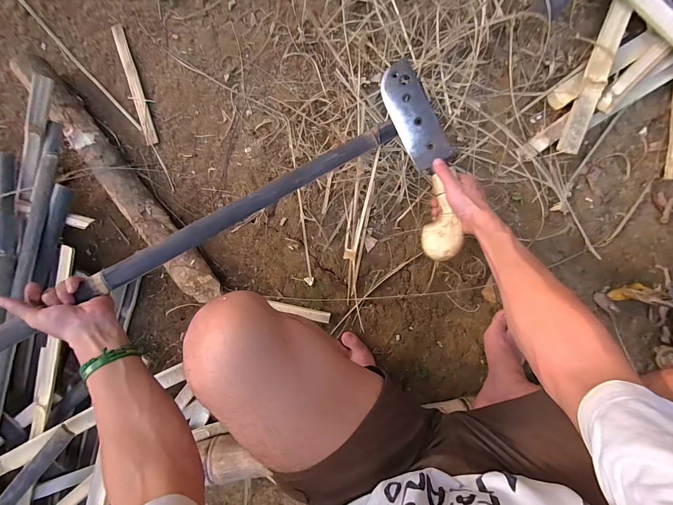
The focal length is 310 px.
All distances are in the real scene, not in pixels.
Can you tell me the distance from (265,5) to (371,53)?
23.2 cm

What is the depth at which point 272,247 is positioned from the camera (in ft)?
2.14

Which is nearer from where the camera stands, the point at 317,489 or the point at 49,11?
the point at 317,489

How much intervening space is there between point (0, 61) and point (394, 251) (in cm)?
93.7

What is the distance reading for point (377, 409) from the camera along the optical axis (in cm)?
37.9

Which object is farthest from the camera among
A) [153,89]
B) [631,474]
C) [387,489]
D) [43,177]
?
[153,89]

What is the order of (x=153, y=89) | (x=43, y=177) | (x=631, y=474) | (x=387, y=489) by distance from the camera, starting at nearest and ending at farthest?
1. (x=631, y=474)
2. (x=387, y=489)
3. (x=43, y=177)
4. (x=153, y=89)

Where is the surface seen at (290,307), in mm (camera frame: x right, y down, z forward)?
(-97, 117, 657)

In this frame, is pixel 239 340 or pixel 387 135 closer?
pixel 239 340

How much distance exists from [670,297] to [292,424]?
2.171 feet

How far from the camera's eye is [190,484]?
33.0 cm

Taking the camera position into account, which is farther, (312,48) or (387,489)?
(312,48)

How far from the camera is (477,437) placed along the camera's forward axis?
42.9cm

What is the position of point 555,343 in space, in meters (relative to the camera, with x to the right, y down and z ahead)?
(0.241, 0.100, 0.340)

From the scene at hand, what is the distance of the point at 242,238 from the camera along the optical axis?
2.156 ft

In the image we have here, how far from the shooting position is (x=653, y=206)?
2.011 feet

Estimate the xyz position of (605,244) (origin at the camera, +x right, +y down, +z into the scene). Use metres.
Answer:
(0.536, -0.017, 0.613)

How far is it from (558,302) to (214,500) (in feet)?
2.86

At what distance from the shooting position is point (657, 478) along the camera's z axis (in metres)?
0.20

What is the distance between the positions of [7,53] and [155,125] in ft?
1.18

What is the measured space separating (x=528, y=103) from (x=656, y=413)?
55.0 cm

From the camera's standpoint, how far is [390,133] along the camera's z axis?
589 millimetres

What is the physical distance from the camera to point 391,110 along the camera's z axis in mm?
589
